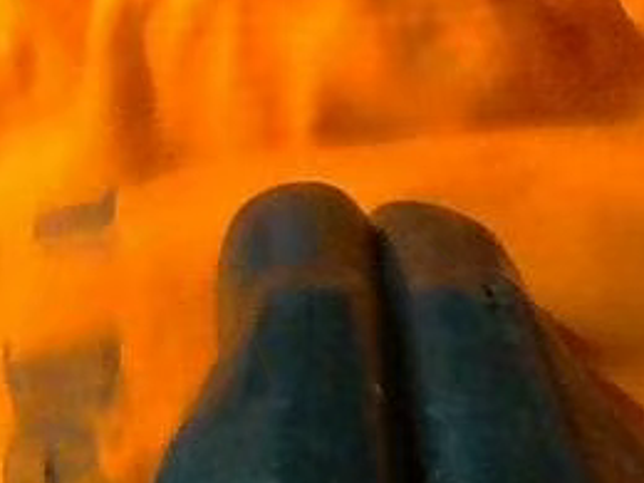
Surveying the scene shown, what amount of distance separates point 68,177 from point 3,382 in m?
0.037

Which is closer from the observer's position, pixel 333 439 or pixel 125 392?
pixel 333 439

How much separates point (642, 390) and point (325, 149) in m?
0.052

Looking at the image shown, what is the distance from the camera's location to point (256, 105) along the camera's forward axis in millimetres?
148

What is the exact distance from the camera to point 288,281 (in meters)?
0.074

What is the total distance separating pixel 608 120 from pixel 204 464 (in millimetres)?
81

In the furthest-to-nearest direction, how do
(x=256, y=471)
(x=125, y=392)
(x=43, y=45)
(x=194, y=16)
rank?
(x=43, y=45)
(x=194, y=16)
(x=125, y=392)
(x=256, y=471)

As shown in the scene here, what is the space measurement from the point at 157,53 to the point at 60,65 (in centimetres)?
3.2

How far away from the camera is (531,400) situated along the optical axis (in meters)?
0.065

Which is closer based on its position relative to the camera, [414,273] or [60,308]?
[414,273]

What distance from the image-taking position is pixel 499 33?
0.428ft

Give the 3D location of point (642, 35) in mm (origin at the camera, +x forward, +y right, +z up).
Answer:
(125, 40, 26)

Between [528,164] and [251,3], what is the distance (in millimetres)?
54

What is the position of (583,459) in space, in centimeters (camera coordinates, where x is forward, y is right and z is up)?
(6.3, 1.6, -1.3)

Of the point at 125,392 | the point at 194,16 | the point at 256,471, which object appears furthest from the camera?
the point at 194,16

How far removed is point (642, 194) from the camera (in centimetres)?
11.3

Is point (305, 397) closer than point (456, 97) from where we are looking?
Yes

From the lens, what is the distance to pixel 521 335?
72mm

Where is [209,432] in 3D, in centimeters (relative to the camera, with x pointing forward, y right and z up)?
(6.5, -0.7, -1.2)

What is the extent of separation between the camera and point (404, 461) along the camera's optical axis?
6.6 cm

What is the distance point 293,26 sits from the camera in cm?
14.5

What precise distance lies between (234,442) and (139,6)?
120 mm

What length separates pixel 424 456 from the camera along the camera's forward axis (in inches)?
2.56
